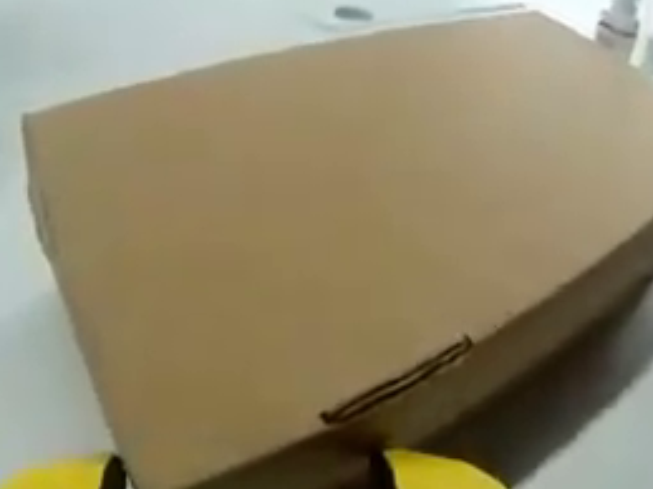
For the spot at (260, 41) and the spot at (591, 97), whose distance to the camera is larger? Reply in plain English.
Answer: The spot at (260, 41) is the more distant one.
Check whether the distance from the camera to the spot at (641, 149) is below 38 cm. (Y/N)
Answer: Y
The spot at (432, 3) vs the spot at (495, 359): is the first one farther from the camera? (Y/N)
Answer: Y
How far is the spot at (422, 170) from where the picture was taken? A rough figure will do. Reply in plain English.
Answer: Somewhere near 16 cm.
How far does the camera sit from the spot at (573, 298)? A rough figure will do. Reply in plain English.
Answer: It's 15 cm away.
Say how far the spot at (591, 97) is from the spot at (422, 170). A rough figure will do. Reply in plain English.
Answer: Roughly 12 cm.
